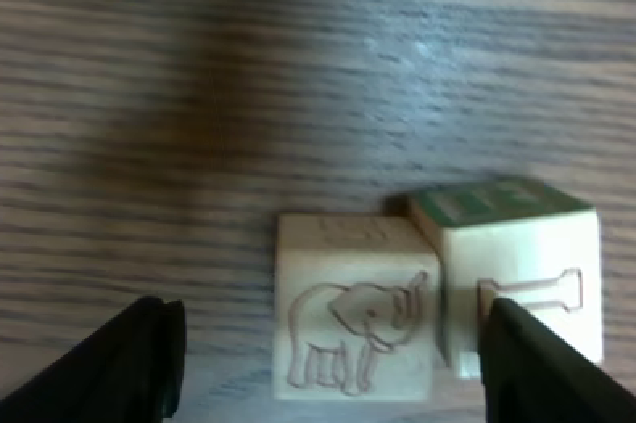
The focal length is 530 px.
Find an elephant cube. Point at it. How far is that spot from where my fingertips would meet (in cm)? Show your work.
Where the fingertips would meet: pixel (309, 327), depth ≈ 9.5 cm
Elephant cube: pixel (356, 261), depth ≈ 9.7 cm
Ahead = object depth − fingertip depth = 9.7 − 9.5 = 0.2 cm
Right of the fingertips ≈ 0.9 cm
Down from the fingertips ≈ -1.2 cm
Distance = √(ahead² + right² + down²) = √(0.2² + 0.9² + (-1.2)²) = 1.5 cm
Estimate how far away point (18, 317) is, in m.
0.129
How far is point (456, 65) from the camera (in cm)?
12.4
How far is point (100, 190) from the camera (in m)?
0.125
